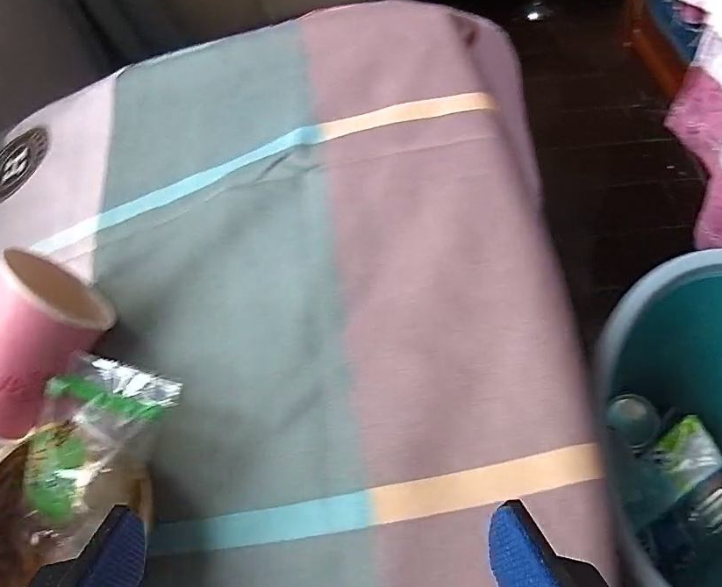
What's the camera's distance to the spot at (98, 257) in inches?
12.0 in
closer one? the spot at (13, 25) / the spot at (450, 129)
the spot at (450, 129)
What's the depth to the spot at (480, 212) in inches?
10.3 in
